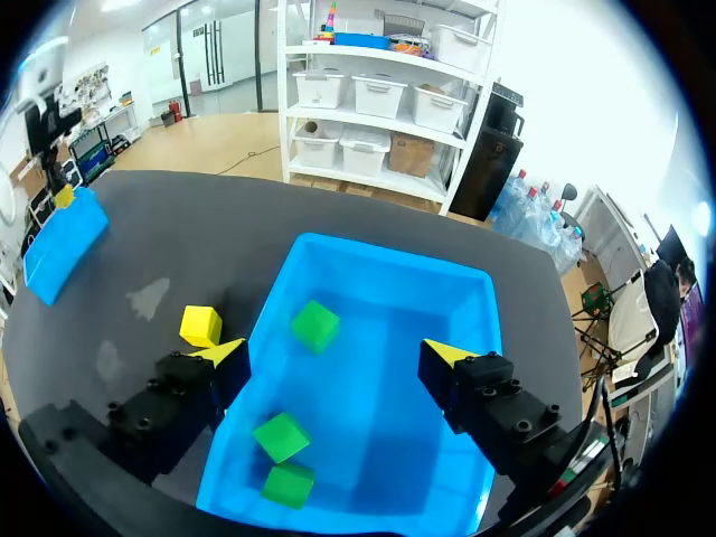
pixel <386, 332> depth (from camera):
21.1 cm
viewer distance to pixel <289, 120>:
127.9 cm
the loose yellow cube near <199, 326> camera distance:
17.3 cm
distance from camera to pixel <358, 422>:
15.9 cm
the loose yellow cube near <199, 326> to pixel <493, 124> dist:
159.9 cm
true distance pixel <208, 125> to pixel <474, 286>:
340.3 cm
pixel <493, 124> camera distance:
103.1 cm
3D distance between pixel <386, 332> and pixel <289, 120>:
148.5 cm
